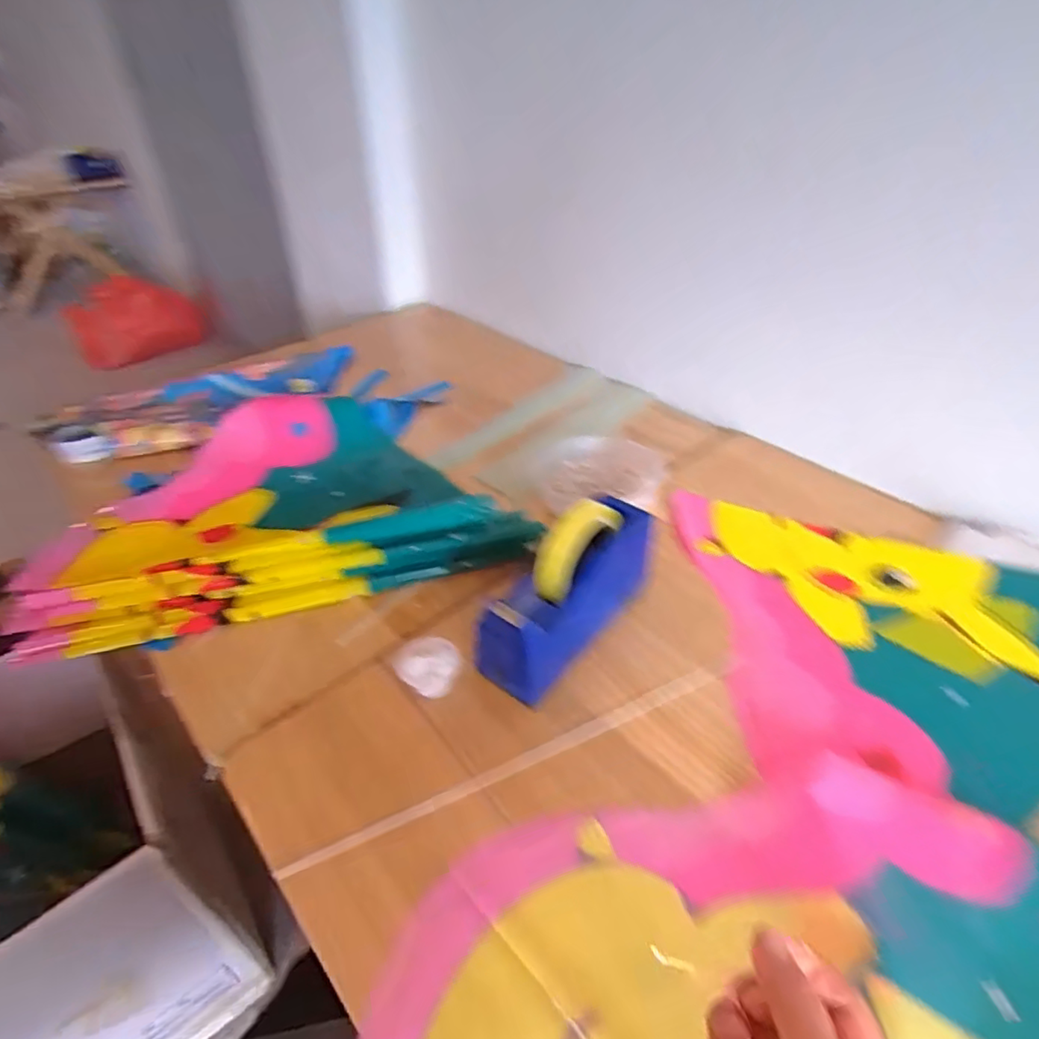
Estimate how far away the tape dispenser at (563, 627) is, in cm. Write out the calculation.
Endpoints: (644, 511), (490, 681)
Real size: about 20.9 cm
Size in pixels = sqrt((644 - 490)^2 + (681 - 511)^2) = 229 px
Focal length: about 590 px
Depth = focal length * real size / size in pixels = 590 * 20.9 / 229 = 53.8 cm
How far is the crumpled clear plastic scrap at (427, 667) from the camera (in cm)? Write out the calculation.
Endpoints: (392, 667), (462, 667)
Real size: about 6.3 cm
Size in pixels = 462 - 392 = 70 px
Depth = focal length * real size / size in pixels = 590 * 6.3 / 70 = 53.1 cm
